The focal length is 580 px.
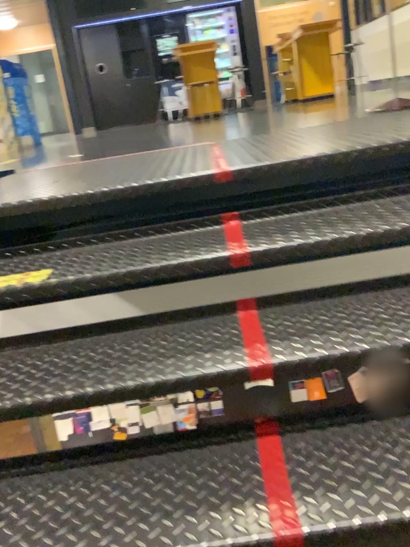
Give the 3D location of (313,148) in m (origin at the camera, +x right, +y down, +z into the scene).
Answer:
(0.36, -0.41, 1.90)

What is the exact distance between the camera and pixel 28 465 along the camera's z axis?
1.29 metres

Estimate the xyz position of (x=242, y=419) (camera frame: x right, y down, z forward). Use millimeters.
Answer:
(83, 320, 1284)

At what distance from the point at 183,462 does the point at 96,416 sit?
212mm

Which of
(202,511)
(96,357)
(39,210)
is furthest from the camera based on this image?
(39,210)

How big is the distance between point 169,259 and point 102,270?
18 centimetres

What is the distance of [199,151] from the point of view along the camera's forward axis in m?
2.41

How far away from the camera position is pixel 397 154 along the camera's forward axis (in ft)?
5.76

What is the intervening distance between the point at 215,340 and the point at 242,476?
1.07ft

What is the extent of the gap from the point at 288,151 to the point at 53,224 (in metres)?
0.82

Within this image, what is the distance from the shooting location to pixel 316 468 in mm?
1129

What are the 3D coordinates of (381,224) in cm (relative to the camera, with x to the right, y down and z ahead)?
(46, -13, 150)

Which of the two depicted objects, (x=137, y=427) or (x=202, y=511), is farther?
(x=137, y=427)

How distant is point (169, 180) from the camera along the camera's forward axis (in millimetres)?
1705

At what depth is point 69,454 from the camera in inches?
50.8

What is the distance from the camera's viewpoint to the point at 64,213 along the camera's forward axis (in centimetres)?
180

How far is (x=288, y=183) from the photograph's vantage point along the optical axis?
1.82 metres

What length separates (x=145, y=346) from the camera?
1.41m

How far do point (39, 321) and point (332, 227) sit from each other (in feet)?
4.54

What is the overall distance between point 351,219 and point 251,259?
328mm

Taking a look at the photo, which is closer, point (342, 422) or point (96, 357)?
point (342, 422)

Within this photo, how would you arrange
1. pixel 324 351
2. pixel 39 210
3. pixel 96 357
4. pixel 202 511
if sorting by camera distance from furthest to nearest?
1. pixel 39 210
2. pixel 96 357
3. pixel 324 351
4. pixel 202 511

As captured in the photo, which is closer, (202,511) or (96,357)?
(202,511)
